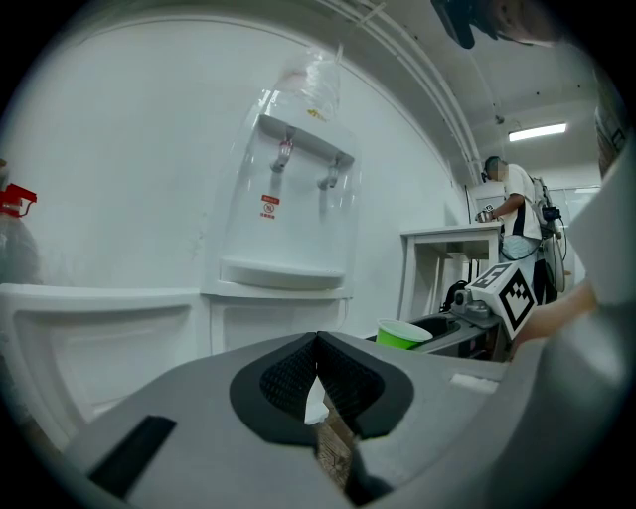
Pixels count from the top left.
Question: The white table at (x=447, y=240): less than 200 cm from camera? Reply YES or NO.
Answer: YES

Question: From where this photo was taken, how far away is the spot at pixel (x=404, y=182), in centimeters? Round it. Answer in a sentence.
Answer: Measured from the camera, the spot at pixel (x=404, y=182) is 105 cm away.

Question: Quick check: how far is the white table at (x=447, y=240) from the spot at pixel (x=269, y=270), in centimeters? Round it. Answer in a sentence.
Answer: The white table at (x=447, y=240) and the spot at pixel (x=269, y=270) are 99 cm apart.

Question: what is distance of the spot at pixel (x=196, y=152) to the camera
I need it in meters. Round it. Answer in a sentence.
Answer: Looking through the camera, the spot at pixel (x=196, y=152) is about 0.38 m away.

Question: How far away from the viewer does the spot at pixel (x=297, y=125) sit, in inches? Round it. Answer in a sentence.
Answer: The spot at pixel (x=297, y=125) sits 10 in from the camera.

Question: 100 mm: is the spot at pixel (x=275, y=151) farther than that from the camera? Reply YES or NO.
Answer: YES

